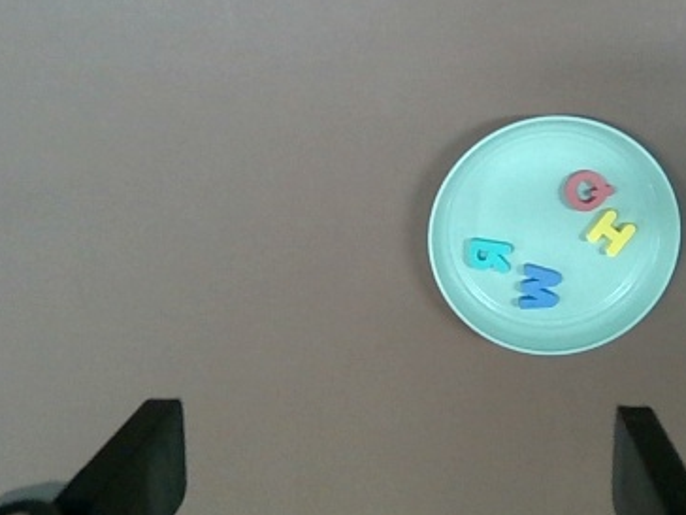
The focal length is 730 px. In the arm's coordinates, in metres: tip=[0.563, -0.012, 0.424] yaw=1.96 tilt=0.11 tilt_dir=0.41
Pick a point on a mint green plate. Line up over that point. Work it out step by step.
Mint green plate: pixel (509, 210)
Going straight down, the gripper lands at: (432, 140)
Error right in the image ≈ 0.061 m
Error up in the image ≈ -0.059 m
Image right, in the arm's axes = (cos(yaw), sin(yaw)) = (cos(1.96), sin(1.96)) = (-0.379, 0.925)
Image up, in the arm's axes = (-sin(yaw), cos(yaw)) = (-0.925, -0.379)
Move = error right × image right + error up × image up = 0.061 × (-0.379, 0.925) + (-0.059) × (-0.925, -0.379) = (0.031, 0.079) m
New position = tip + move = (0.563, -0.012) + (0.031, 0.079) = (0.594, 0.067) m
Distance to move = √(0.031² + 0.079²) = 0.085 m
Lined up before the move (within 0.02 m)? 0.085 ≥ 0.02, so no
